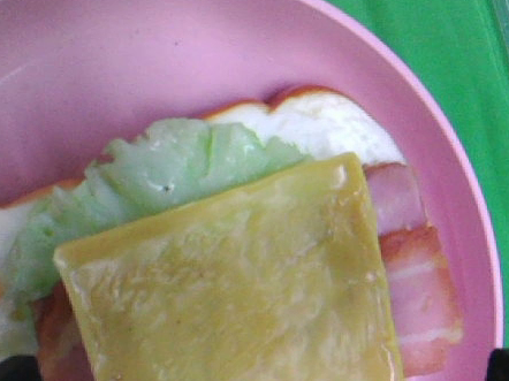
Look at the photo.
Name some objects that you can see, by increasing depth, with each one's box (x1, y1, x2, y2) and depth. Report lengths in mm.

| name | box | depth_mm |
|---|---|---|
| bacon slice | [365, 162, 426, 236] | 183 |
| bacon slice | [380, 224, 463, 376] | 190 |

